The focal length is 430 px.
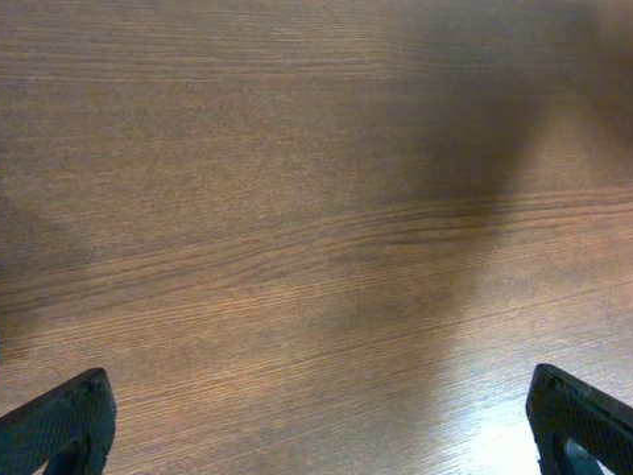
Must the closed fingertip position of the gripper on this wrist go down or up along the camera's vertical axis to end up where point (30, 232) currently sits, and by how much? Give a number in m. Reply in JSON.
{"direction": "up", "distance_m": 0.037}

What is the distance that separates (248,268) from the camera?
0.315m

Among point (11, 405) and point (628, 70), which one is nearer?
point (11, 405)

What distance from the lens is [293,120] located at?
362mm

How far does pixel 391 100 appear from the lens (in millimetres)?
398

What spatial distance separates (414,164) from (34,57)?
0.310m

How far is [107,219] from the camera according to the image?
29.7 centimetres

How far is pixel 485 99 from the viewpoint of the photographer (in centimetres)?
43.5

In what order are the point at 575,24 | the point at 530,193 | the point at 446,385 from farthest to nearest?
the point at 575,24
the point at 530,193
the point at 446,385

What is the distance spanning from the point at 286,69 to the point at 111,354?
0.872 feet

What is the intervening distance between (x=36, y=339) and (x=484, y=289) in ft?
1.098

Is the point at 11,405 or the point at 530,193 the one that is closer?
the point at 11,405

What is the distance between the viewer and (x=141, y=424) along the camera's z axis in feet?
0.876

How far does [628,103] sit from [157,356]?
0.579m

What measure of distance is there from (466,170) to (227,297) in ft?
0.814

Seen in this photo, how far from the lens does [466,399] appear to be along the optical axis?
13.11 inches

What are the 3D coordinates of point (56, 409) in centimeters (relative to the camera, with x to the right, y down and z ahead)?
(-4.6, 3.1, 7.6)

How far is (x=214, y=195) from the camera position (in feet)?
1.060

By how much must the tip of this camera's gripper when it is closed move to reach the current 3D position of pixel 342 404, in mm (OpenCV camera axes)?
(18, 85, 210)

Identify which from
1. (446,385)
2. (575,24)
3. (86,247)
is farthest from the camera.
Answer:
(575,24)

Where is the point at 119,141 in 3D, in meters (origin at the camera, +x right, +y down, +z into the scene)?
(-0.144, -0.070, 0.315)

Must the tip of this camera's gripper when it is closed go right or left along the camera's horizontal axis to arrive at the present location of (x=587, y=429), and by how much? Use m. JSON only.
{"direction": "right", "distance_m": 0.047}

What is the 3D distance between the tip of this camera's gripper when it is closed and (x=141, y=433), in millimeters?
220

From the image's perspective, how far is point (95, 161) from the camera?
1.004 ft

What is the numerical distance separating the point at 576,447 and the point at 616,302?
1.333 ft

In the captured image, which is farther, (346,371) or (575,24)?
(575,24)

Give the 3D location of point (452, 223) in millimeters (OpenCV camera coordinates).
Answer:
(121, -12, 378)
